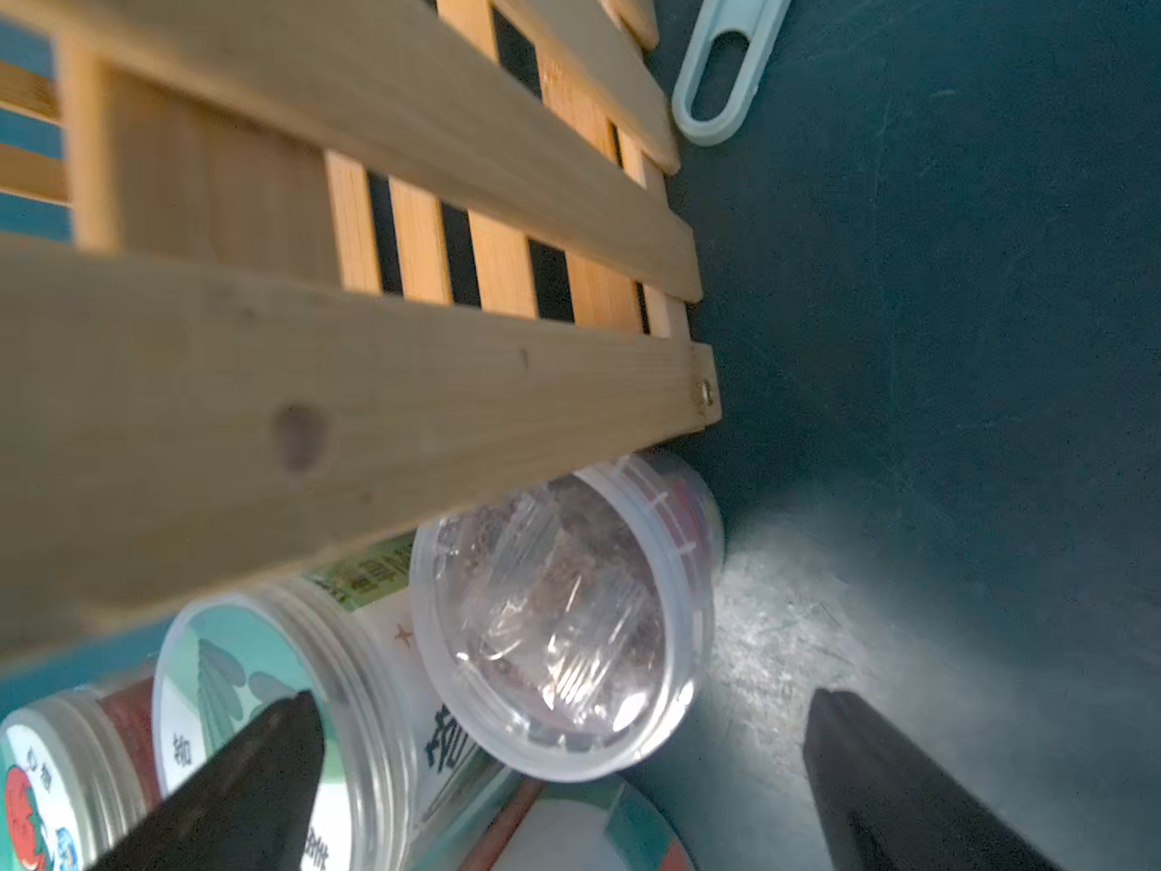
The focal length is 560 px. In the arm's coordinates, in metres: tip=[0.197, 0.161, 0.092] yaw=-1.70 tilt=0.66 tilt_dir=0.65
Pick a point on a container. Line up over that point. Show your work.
Container: pixel (563, 582)
Going straight down, the gripper lands at: (621, 669)
Gap right in the image ≈ -0.014 m
Gap up in the image ≈ 0.015 m
Image right, in the arm's axes = (cos(yaw), sin(yaw)) = (cos(-1.70), sin(-1.70)) = (-0.129, -0.992)
Image up, in the arm's axes = (-sin(yaw), cos(yaw)) = (0.992, -0.129)
Move = gap right · image right + gap up · image up = -0.014 · (-0.129, -0.992) + 0.015 · (0.992, -0.129) = (0.017, 0.012) m
New position = tip + move = (0.197, 0.161) + (0.017, 0.012) = (0.214, 0.173) m
Length of the move = √(0.017² + 0.012²) = 0.021 m
Already lined up (within 0.02 m)? 0.021 ≥ 0.02, so no
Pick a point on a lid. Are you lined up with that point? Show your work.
Lid: pixel (234, 665)
Going straight down, the gripper lands at: (621, 669)
Gap right in the image ≈ -0.091 m
Gap up in the image ≈ -0.009 m
Image right, in the arm's axes = (cos(yaw), sin(yaw)) = (cos(-1.70), sin(-1.70)) = (-0.129, -0.992)
Image up, in the arm's axes = (-sin(yaw), cos(yaw)) = (0.992, -0.129)
Move = gap right · image right + gap up · image up = -0.091 · (-0.129, -0.992) + (-0.009) · (0.992, -0.129) = (0.003, 0.091) m
New position = tip + move = (0.197, 0.161) + (0.003, 0.091) = (0.200, 0.252) m
Length of the move = √(0.003² + 0.091²) = 0.091 m
Lined up (within 0.02 m)? 0.091 ≥ 0.02, so no
